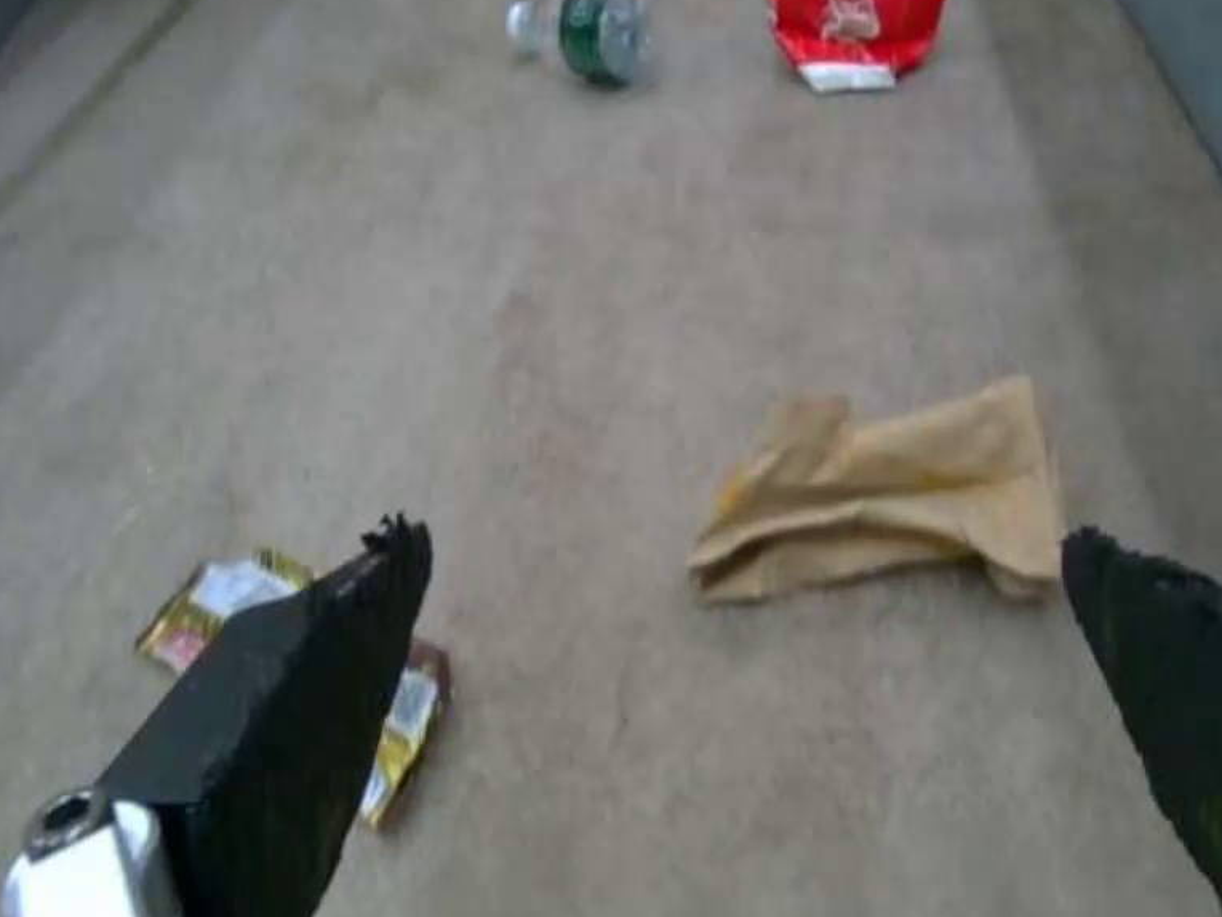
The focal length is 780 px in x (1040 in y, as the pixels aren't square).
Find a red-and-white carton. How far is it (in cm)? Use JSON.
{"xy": [851, 24], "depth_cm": 66.7}
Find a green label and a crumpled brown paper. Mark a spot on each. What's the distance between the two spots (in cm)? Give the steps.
Green label: at (589, 24), depth ≈ 69.4 cm
Crumpled brown paper: at (883, 488), depth ≈ 38.1 cm
Gap across the image ≈ 38.0 cm
Depth gap = 69.4 - 38.1 = 31.3 cm
Total distance = √(gap across the image² + depth gap²) = √(38.0² + 31.3²) = 49.2 cm
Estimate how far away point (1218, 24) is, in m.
0.532
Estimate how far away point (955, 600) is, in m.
0.391
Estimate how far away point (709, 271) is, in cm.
56.4
